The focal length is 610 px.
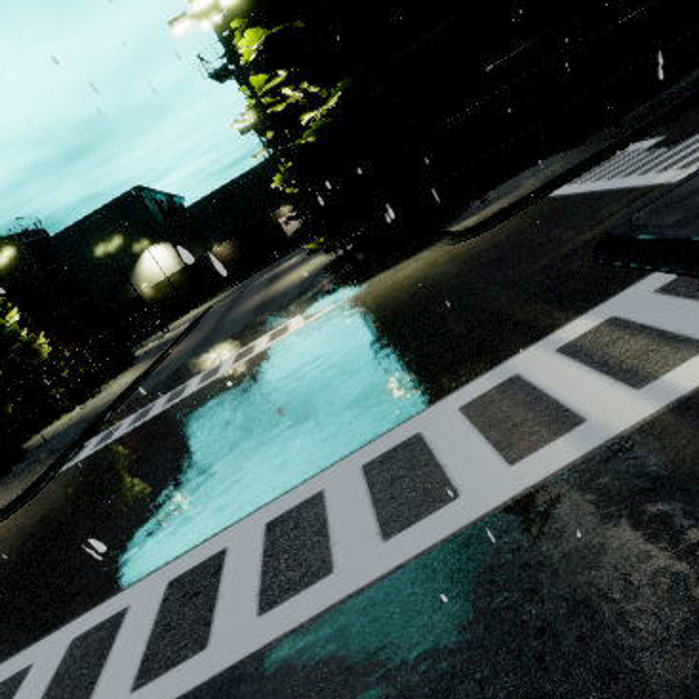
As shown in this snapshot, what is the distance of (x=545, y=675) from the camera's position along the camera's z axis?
3579 millimetres

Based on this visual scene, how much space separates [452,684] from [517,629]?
1.79 feet

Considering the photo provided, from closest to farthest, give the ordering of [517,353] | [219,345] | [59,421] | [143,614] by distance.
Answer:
[143,614], [517,353], [219,345], [59,421]

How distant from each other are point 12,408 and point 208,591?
37481 millimetres

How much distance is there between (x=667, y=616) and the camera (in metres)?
3.48

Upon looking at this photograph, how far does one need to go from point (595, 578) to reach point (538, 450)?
182cm

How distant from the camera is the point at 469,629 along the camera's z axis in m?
4.22

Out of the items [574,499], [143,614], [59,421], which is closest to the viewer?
[574,499]

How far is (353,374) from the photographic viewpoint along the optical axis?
1154 cm

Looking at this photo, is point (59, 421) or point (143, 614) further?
point (59, 421)

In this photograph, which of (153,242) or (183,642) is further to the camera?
(153,242)

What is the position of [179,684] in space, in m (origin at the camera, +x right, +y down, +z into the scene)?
(-1.52, 3.02, 5.54)

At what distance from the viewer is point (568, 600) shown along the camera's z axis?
3971mm

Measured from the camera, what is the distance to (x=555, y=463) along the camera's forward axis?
5.41m

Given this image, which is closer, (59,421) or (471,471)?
(471,471)

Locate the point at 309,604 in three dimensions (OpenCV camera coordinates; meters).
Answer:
(-0.36, 2.31, 5.55)

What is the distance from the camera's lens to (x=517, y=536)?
482 centimetres

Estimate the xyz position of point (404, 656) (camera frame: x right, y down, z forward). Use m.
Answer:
(0.39, 2.17, 4.34)

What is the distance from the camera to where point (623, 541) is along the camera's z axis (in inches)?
164

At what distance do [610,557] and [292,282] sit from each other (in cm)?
3345

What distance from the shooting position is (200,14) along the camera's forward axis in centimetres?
1928

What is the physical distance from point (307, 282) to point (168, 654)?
2597 cm

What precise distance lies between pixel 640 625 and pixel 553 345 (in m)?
4.59
